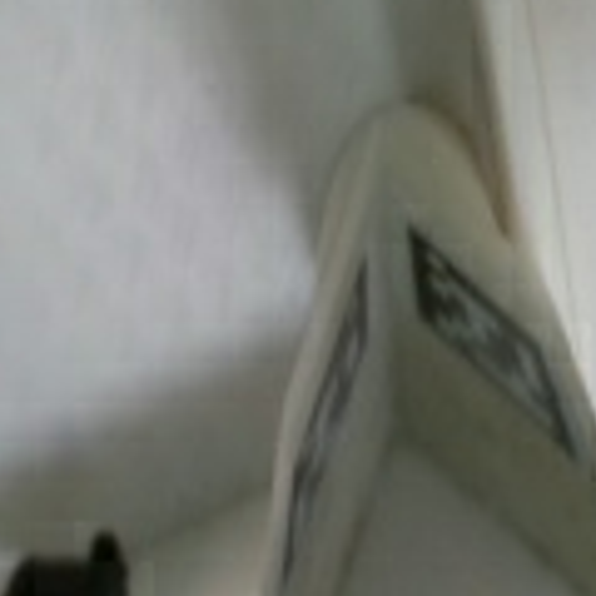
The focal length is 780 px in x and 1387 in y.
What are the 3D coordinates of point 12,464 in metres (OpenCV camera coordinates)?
(-0.056, 0.018, 0.168)

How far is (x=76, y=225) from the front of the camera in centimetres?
15.8

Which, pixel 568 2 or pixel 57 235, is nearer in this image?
pixel 568 2

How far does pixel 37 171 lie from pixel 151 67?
25 mm

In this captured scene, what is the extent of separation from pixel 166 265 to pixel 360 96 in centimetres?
4.2

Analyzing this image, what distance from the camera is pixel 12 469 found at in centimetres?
16.9

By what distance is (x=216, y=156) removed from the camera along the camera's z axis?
0.154m

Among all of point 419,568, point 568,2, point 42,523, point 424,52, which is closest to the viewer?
point 419,568

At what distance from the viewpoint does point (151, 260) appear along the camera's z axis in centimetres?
15.8

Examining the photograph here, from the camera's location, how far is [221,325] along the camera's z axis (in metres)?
0.160

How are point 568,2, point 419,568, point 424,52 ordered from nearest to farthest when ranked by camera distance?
point 419,568 < point 568,2 < point 424,52

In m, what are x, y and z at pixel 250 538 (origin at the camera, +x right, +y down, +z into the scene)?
(-0.009, 0.026, 0.157)

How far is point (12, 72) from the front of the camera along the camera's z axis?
15.4cm

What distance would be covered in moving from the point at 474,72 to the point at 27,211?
0.087m

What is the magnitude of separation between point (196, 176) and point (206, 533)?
0.135 ft

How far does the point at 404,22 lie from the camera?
14.6 cm

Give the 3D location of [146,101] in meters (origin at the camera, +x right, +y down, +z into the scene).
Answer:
(-0.028, -0.021, 0.153)

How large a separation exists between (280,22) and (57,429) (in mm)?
65

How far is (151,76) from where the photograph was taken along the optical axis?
0.497ft

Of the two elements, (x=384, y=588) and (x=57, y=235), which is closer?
(x=384, y=588)

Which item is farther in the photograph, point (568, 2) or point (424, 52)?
point (424, 52)

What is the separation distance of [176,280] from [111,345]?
0.049 feet

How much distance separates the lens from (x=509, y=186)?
0.127 metres
